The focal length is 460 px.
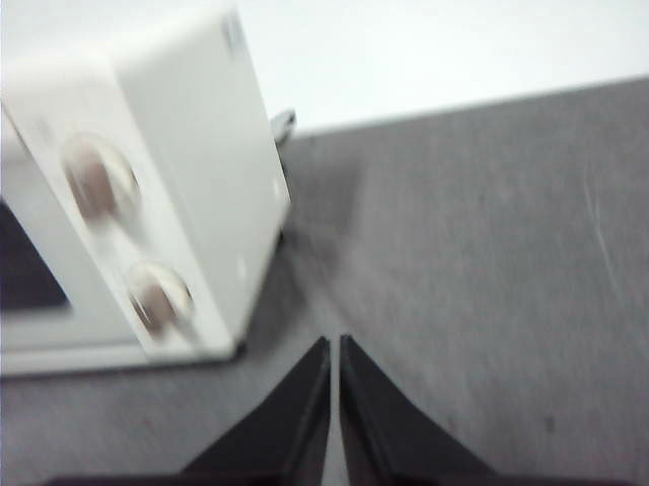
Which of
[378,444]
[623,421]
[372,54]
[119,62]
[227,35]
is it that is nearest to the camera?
[378,444]

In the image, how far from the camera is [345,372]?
101 mm

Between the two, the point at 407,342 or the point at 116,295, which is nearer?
the point at 116,295

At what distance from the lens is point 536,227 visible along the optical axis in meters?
0.400

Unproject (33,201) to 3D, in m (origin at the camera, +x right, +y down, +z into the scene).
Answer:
(-0.166, -0.022, 0.255)

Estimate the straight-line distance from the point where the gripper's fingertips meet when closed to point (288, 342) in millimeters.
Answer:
223

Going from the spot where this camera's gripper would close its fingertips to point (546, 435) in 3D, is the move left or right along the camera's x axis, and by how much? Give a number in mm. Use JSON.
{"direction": "right", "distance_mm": 112}

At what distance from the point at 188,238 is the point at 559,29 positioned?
598 millimetres

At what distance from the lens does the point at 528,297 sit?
330 mm

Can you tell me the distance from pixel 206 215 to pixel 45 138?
90 millimetres

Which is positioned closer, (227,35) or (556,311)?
(556,311)

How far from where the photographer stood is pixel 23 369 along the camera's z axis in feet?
1.135

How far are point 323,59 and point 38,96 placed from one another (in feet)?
1.651

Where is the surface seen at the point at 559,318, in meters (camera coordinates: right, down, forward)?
(0.152, 0.052, 0.308)

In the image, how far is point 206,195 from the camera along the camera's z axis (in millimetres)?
281

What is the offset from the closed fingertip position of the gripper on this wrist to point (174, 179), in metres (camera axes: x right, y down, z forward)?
(-0.086, -0.063, 0.123)

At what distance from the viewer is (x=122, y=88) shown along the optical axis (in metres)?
0.214

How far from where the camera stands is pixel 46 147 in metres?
0.233

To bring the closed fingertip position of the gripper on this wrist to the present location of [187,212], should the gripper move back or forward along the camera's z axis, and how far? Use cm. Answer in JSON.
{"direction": "forward", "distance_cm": 13.4}

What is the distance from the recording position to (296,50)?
2.167 ft

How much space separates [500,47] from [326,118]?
266mm

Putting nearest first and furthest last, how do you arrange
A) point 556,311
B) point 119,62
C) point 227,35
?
point 119,62, point 556,311, point 227,35

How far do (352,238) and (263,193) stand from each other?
0.102m

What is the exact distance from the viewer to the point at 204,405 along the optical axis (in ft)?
1.000

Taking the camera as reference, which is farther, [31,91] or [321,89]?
[321,89]

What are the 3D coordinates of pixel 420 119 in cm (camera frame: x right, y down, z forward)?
(13.1, -18.2, 68.5)

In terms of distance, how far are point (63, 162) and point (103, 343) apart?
0.456 ft
